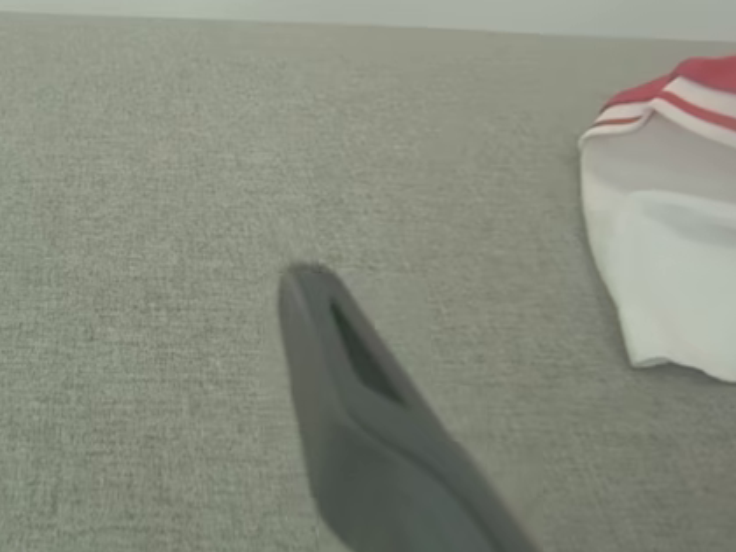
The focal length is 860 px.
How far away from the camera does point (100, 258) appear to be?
0.255 meters

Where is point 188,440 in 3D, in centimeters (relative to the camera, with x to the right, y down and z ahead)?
(-4.4, 4.2, 21.4)

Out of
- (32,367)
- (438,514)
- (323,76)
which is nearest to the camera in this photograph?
(438,514)

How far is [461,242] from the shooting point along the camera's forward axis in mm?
301

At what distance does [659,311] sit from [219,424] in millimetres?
139

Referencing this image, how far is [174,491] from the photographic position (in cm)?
20.3

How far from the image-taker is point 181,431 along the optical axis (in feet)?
0.706

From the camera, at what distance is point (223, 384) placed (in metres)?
0.229

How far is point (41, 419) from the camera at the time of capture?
207mm

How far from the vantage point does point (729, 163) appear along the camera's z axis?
301mm

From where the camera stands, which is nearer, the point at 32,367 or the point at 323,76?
the point at 32,367

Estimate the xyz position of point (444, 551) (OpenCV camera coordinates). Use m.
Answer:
(0.006, 0.024, 0.078)

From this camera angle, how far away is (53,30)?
1.314 ft

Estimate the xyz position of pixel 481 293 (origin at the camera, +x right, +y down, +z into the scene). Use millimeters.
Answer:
(32, 5, 283)

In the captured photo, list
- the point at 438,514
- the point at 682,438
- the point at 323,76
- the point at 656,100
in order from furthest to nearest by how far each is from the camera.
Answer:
the point at 323,76
the point at 656,100
the point at 682,438
the point at 438,514

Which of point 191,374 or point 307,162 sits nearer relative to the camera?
point 191,374

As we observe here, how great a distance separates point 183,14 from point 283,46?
0.740 feet

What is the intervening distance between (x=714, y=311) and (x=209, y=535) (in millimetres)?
168

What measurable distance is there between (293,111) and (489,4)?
0.364 meters

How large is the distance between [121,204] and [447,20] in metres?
0.450

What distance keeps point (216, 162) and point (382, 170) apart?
0.200 feet

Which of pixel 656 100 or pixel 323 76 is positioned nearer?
pixel 656 100

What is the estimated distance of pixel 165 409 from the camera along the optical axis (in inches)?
8.64
